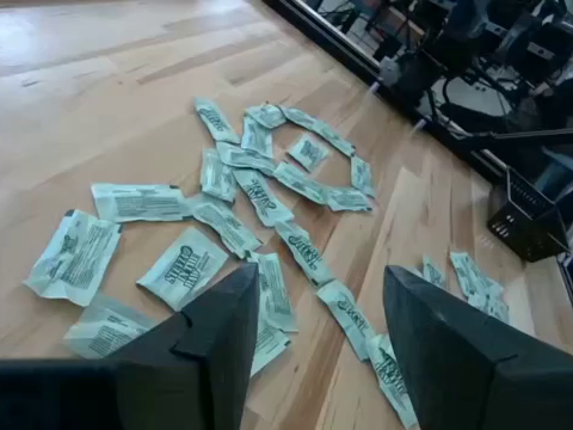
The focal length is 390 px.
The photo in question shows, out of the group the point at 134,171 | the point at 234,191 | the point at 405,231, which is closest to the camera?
the point at 134,171

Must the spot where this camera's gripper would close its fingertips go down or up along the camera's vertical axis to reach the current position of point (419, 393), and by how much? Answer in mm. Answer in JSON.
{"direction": "down", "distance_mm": 19}

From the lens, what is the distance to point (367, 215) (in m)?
0.41

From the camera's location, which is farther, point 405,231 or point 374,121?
point 374,121

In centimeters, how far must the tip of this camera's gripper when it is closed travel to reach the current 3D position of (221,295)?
3.6

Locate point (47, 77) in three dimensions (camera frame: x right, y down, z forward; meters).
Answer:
(-0.185, -0.107, 0.300)

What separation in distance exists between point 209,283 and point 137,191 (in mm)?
83

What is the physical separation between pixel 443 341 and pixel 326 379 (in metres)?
0.20

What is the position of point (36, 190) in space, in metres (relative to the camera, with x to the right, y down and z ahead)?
(-0.151, -0.015, 0.234)

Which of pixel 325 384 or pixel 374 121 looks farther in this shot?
pixel 374 121

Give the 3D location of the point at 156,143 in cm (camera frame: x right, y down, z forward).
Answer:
(-10.5, -5.7, 31.4)

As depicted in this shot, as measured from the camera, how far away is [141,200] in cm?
26.8

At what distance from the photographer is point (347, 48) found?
29.53 inches

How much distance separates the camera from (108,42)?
1.221 feet

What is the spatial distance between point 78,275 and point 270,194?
0.17 metres

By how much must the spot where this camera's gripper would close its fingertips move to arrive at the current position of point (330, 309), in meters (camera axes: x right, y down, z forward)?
(0.022, 0.052, 0.184)

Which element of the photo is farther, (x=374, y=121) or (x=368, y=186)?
(x=374, y=121)

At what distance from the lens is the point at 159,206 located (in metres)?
0.27

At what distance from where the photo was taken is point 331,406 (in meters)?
0.24

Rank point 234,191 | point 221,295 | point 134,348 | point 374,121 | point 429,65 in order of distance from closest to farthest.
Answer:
point 134,348 < point 221,295 < point 234,191 < point 374,121 < point 429,65

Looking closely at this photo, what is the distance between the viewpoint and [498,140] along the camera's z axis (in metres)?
0.70

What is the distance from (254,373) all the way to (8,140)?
212 millimetres

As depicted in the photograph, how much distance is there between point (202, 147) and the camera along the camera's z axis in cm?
34.1

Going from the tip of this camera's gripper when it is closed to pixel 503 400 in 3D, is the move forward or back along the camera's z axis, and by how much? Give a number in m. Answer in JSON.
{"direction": "back", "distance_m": 0.053}

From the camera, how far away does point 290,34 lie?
674 millimetres

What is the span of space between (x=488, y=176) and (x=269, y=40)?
473 millimetres

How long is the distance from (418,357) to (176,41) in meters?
0.46
